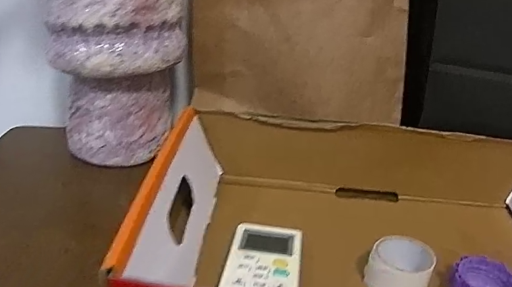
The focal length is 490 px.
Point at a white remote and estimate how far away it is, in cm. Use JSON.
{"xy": [261, 261], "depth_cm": 32.0}
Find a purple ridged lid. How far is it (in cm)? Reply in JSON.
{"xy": [486, 280], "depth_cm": 29.3}
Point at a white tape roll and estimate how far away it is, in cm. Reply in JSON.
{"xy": [398, 266], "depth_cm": 32.1}
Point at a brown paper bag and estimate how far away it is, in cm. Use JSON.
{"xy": [300, 1], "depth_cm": 42.4}
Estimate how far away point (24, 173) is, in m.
0.46
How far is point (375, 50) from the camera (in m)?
0.42
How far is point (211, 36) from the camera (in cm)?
46.7
